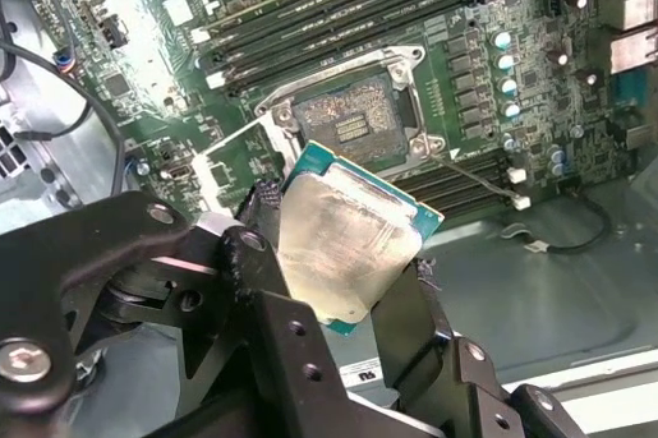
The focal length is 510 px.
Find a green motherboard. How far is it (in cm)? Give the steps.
Position in the image: (414, 73)
Endpoints: (97, 95), (644, 95)
Apparent span = 644 - 97 = 547 px
Physical span ≈ 31.6 cm
Distance = focal length * physical span / apparent span = 510 * 31.6 / 547 = 29.5 cm
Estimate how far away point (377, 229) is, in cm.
14.2
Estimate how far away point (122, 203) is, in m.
0.100
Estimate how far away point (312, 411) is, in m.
0.071
